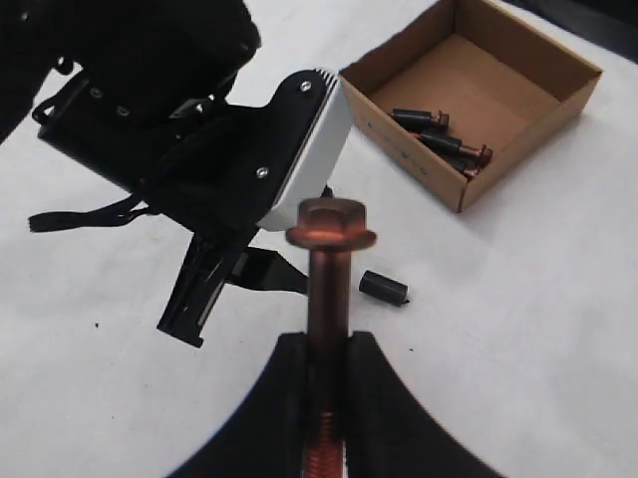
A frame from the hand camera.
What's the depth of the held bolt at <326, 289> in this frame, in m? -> Roughly 0.098 meters.
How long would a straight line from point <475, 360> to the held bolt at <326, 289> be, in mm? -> Roughly 284 millimeters.
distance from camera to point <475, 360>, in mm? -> Roughly 347 millimeters.
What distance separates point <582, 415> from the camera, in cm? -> Roughly 32.5 centimeters.
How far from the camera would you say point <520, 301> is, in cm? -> Roughly 36.0 centimeters.
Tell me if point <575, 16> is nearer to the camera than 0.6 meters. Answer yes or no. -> Yes.
